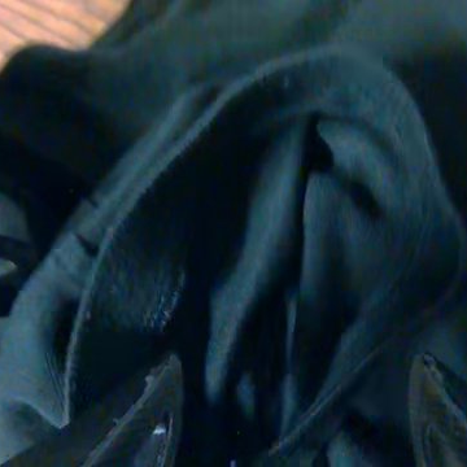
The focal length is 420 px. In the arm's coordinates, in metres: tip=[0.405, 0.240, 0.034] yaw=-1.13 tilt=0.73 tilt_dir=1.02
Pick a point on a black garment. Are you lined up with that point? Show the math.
Black garment: at (358, 199)
Where the gripper would land if it went straight down: (351, 363)
Offset right in the image ≈ 0.006 m
Offset up in the image ≈ 0.049 m
Image right, in the arm's axes = (cos(yaw), sin(yaw)) = (cos(-1.13), sin(-1.13)) = (0.427, -0.904)
Image up, in the arm's axes = (-sin(yaw), cos(yaw)) = (0.904, 0.427)
Move = offset right * image right + offset up * image up = 0.006 * (0.427, -0.904) + 0.049 * (0.904, 0.427) = (0.047, 0.015) m
New position = tip + move = (0.405, 0.240) + (0.047, 0.015) = (0.452, 0.255) m
Length of the move = sqrt(0.047^2 + 0.015^2) = 0.049 m
Lined up (within 0.02 m)? 0.049 >= 0.02, so no
